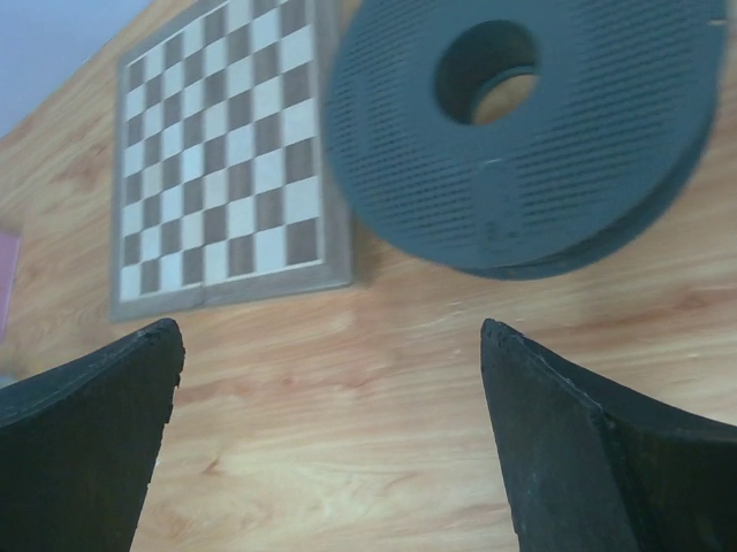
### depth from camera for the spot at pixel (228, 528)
39 cm

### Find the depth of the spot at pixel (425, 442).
31 cm

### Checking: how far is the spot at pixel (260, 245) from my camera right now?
37 cm

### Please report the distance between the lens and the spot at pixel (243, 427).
39 cm

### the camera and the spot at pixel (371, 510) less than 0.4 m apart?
yes

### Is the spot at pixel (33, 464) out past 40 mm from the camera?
yes

